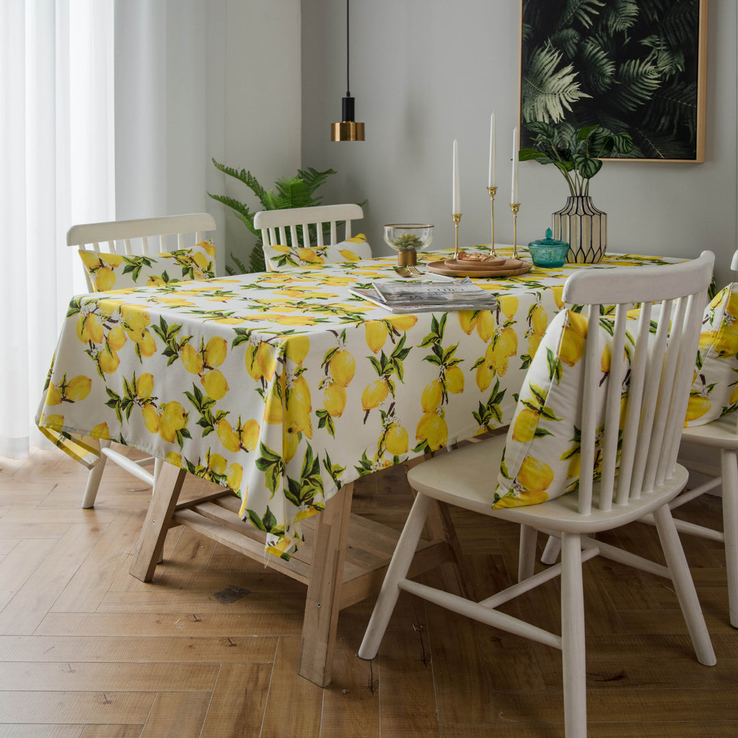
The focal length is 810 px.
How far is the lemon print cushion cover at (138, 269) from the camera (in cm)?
234.8
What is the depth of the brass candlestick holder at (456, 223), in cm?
221.7
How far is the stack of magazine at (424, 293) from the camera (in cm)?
173.9
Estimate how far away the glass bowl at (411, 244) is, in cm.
230.5
